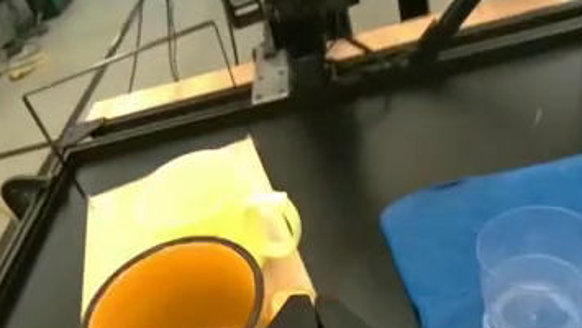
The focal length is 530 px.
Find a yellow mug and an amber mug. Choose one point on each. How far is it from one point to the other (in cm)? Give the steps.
Yellow mug: at (200, 200), depth ≈ 39.1 cm
Amber mug: at (174, 309), depth ≈ 34.4 cm
Difference in the image plane ≈ 7.4 cm
Depth difference = 39.1 - 34.4 = 4.7 cm
Straight-line distance = √(difference in the image plane² + depth difference²) = √(7.4² + 4.7²) = 8.8 cm
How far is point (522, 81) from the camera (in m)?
0.588
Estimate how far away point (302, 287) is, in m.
0.395
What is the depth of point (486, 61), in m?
0.633
